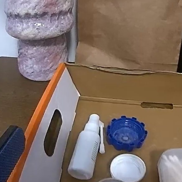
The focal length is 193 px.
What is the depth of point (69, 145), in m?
0.236
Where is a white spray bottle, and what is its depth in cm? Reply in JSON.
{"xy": [84, 150], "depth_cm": 20.6}
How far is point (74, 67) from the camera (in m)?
0.294
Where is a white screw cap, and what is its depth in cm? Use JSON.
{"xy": [126, 168], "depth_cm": 19.8}
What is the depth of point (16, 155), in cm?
9.2
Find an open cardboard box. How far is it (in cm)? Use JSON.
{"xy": [156, 87], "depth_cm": 30.7}
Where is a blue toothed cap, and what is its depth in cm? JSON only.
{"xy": [126, 133], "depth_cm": 24.3}
